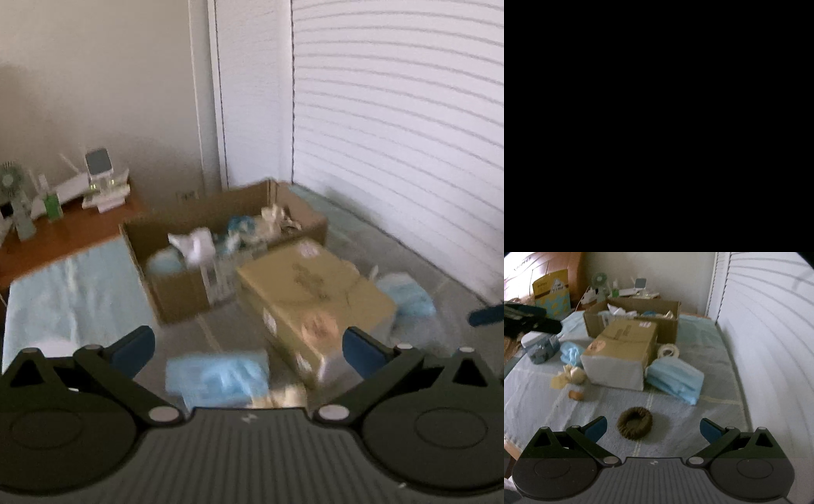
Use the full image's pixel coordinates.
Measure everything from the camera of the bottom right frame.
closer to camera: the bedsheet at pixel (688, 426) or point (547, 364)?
the bedsheet at pixel (688, 426)

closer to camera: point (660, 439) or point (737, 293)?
point (660, 439)

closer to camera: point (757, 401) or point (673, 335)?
point (757, 401)

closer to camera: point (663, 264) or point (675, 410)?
point (675, 410)

